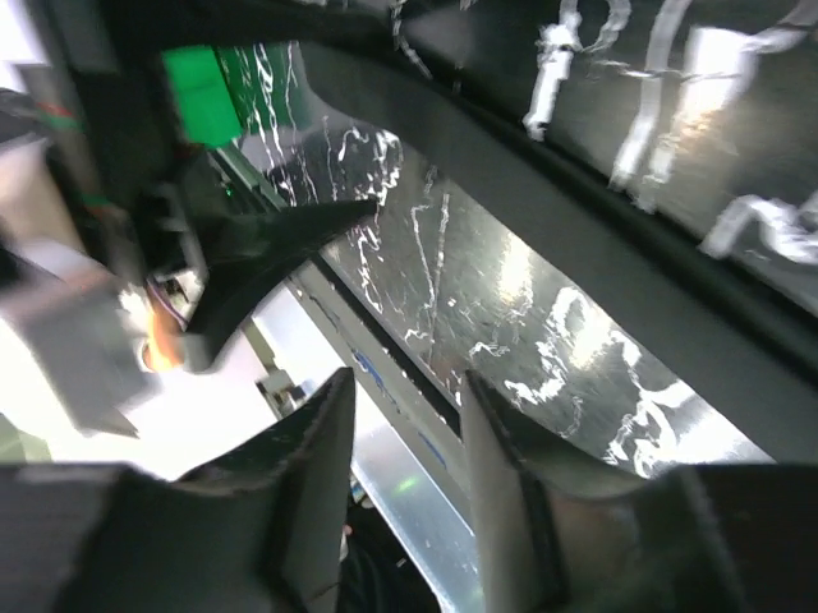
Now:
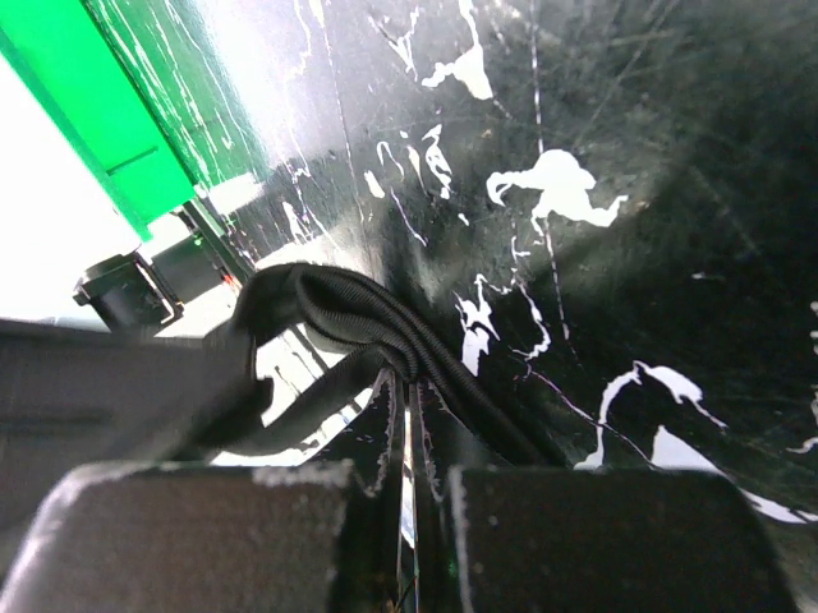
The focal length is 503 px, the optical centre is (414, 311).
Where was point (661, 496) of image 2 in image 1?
on the gripper
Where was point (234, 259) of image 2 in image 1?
[263, 207]
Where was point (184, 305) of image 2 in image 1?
hidden
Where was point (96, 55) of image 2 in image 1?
out of view
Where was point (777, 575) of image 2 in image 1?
on the gripper
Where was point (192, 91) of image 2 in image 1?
out of view
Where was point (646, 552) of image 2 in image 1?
on the gripper
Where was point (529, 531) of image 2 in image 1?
on the gripper
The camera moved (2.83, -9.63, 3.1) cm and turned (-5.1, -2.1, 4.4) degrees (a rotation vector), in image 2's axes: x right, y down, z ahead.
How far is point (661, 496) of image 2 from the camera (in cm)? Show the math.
Match in image 1: it moves with the camera, so can't triangulate
Depth ~ 3.3 cm
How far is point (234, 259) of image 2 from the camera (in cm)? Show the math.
Match in image 1: (263, 207)
Lens distortion: small
Corrected for the turn = (263, 207) rotated by (5.1, 2.1, -4.4) degrees = (271, 172)
Shift in y = 172 - 259 = -87 px
Pixels from centre = 172 - 311 = -139 px
Depth = (focal length * move down - pixels from centre * move ahead) / shift = (503 * (-9.63) - (-139) * 3.1) / (-87) = (-4843.89 - (-430.9)) / (-87) = -4412.99 / (-87) = 50.7 cm
